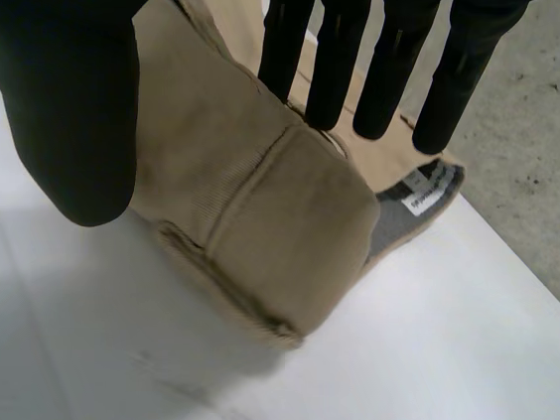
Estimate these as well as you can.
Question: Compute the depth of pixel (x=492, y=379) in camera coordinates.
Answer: about 22.4 cm

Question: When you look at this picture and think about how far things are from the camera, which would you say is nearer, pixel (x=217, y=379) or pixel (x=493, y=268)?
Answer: pixel (x=217, y=379)

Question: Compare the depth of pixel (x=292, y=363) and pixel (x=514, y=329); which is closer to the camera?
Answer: pixel (x=292, y=363)

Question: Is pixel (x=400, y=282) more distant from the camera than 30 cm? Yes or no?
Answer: no

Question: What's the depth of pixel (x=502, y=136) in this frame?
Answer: about 51.1 cm

